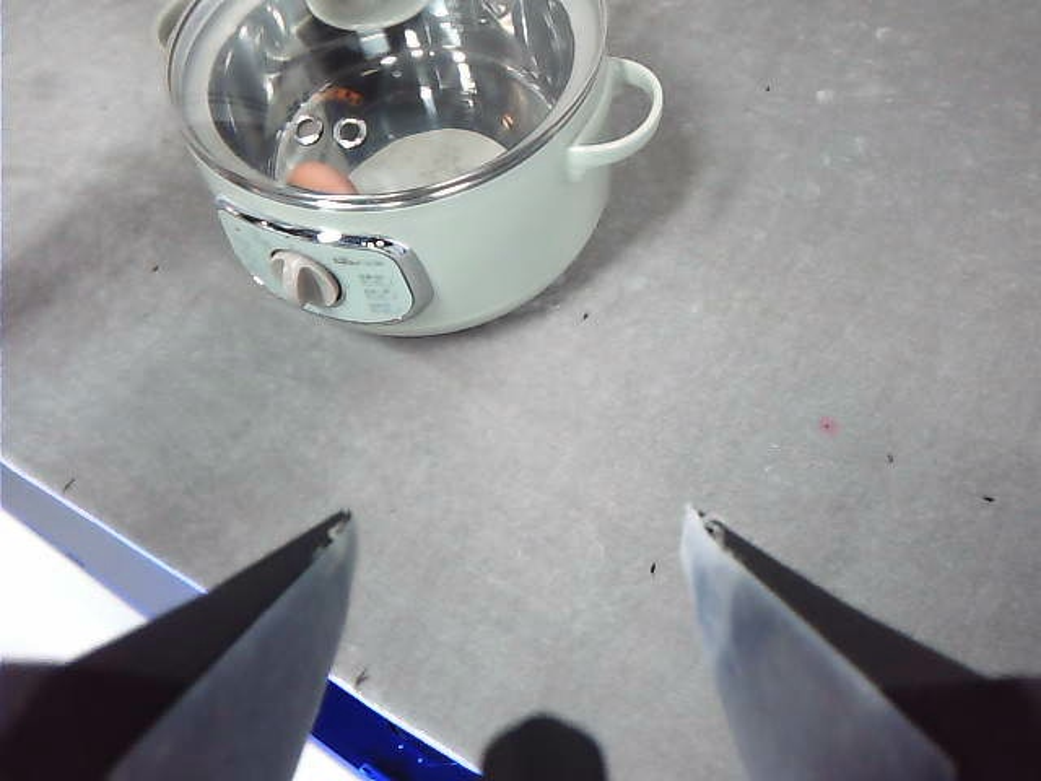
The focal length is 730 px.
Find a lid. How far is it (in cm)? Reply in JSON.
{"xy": [389, 83], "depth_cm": 48.5}
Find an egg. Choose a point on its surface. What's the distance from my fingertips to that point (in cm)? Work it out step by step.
Where the fingertips would meet: pixel (532, 529), depth ≈ 13.4 cm
Egg: pixel (321, 178), depth ≈ 43.0 cm
Ahead = object depth - fingertip depth = 43.0 - 13.4 = 29.6 cm
Right of the fingertips ≈ -12.4 cm
Down from the fingertips ≈ -14.9 cm
Distance = √(ahead² + right² + down²) = √(29.6² + (-12.4)² + (-14.9)²) = 35.4 cm
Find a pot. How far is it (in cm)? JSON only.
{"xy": [470, 243], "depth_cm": 37.8}
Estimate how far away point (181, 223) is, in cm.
52.5
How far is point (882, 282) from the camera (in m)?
0.463
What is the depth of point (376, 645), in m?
0.386
